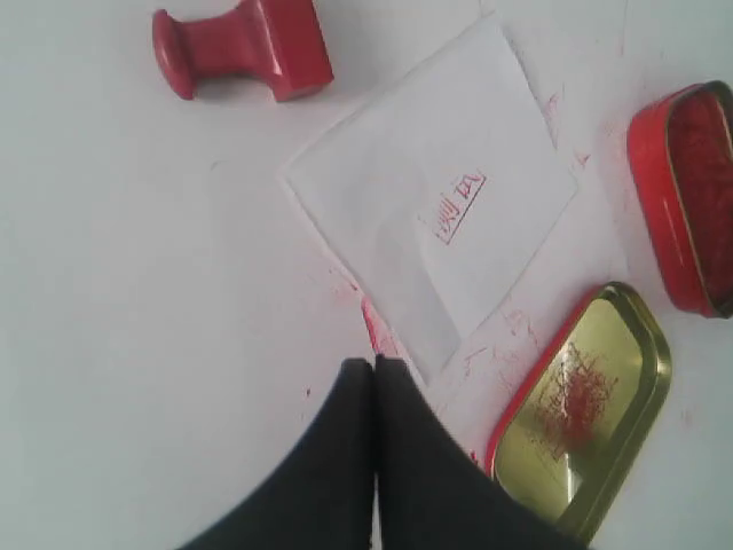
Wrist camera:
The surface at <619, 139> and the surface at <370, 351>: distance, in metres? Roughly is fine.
0.19 metres
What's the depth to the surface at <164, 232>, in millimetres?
189 millimetres
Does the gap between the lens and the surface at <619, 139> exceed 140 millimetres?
Yes
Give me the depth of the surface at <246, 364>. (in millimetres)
201 millimetres
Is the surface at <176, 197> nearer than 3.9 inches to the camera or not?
No
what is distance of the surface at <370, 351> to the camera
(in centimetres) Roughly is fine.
23 centimetres
